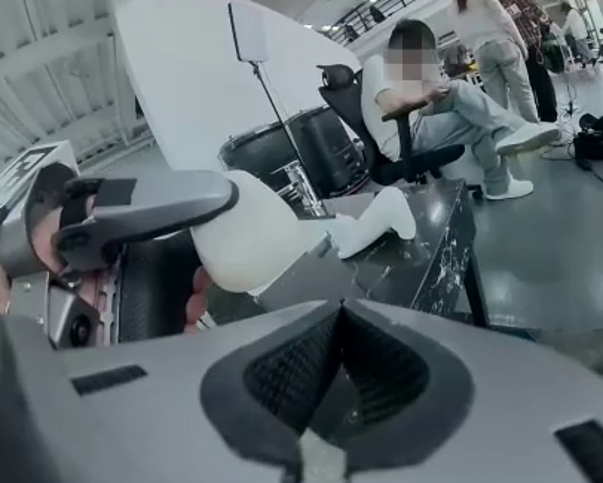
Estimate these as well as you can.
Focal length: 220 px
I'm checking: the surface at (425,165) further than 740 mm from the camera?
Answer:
Yep
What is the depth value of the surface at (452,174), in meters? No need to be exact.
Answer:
1.49 m or so.
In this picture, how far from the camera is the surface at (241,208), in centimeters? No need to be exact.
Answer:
Roughly 13 cm.
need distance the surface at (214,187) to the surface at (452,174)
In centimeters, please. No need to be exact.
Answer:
It comes to 191 cm.
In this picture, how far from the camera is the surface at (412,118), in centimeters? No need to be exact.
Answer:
Estimated at 97 cm.
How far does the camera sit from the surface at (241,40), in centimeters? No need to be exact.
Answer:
Depth: 107 cm.
